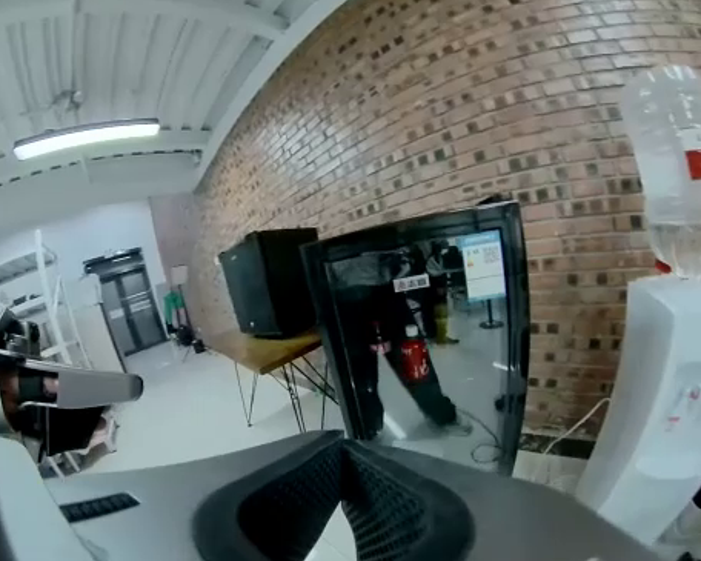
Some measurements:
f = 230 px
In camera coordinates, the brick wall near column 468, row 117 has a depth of 76.8 cm.
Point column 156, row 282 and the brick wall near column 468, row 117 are 593.2 cm apart.
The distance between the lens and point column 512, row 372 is 36.6 cm.
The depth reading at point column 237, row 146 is 181.7 cm.
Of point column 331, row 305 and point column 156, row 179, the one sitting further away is point column 156, row 179.
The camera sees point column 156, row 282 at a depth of 424.8 cm.
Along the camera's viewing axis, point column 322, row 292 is 43.3 cm out.
